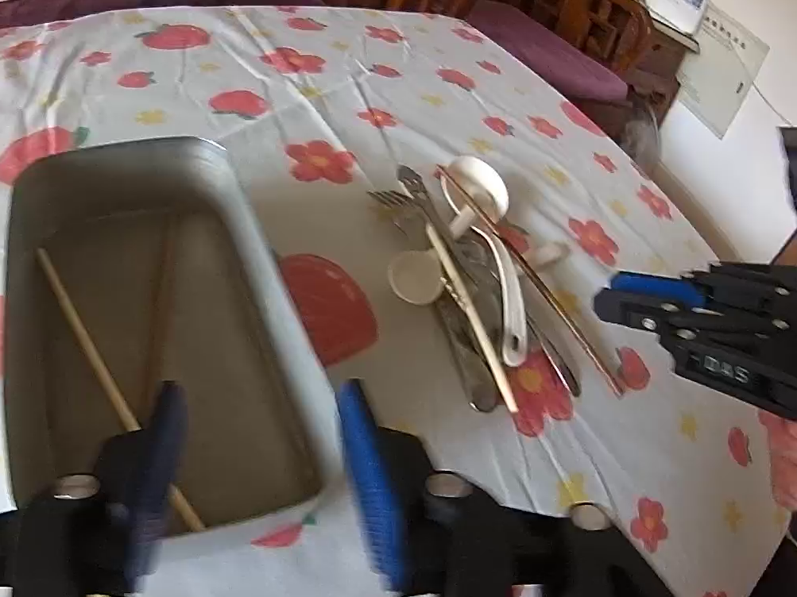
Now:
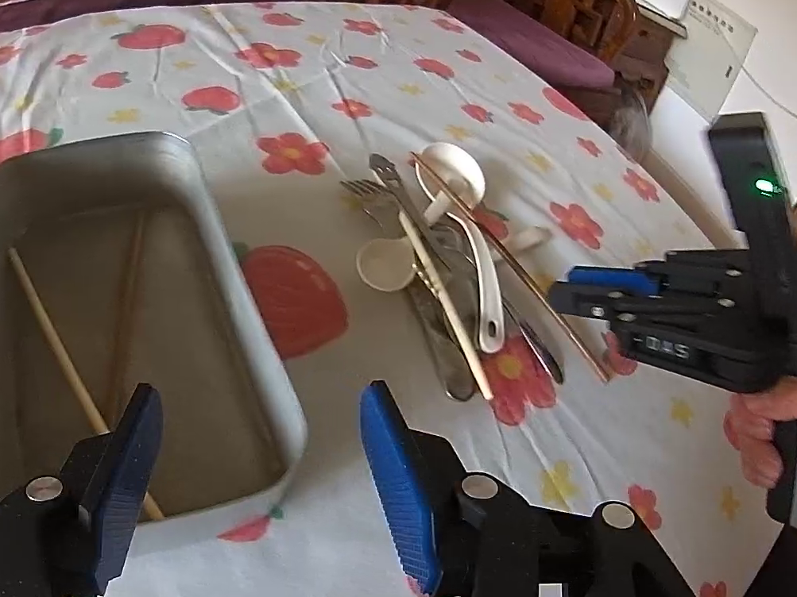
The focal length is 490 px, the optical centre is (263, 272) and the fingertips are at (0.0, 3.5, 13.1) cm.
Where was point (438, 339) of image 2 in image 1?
[464, 352]
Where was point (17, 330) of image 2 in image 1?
[47, 332]
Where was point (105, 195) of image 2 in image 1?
[135, 198]
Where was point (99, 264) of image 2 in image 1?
[130, 268]
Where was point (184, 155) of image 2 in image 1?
[219, 162]
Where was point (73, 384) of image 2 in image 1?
[106, 388]
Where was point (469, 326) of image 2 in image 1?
[494, 340]
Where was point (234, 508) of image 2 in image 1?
[271, 518]
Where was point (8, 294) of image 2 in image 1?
[37, 295]
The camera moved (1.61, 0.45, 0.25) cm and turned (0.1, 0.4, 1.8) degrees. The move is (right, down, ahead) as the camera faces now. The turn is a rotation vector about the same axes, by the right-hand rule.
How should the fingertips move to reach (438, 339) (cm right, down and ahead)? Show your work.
Match in image 1: (464, 352)
Lens distortion: too large to triangulate
Estimated depth ≈ 25.4 cm
Right of the camera ≈ 9.6 cm
Down from the camera ≈ 3.7 cm
From the fingertips = (right, down, depth) - fingertips = (9.6, 3.7, 25.4) - (0.0, 3.5, 13.1) = (9.6, 0.2, 12.3) cm
Is that point where the fingertips would close? no
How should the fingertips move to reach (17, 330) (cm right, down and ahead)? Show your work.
Match in image 1: (47, 332)
Lens distortion: too large to triangulate
Estimated depth ≈ 23.4 cm
Right of the camera ≈ -12.9 cm
Down from the camera ≈ 3.1 cm
From the fingertips = (right, down, depth) - fingertips = (-12.9, 3.1, 23.4) - (0.0, 3.5, 13.1) = (-12.9, -0.4, 10.3) cm
Is that point where the fingertips would close? no
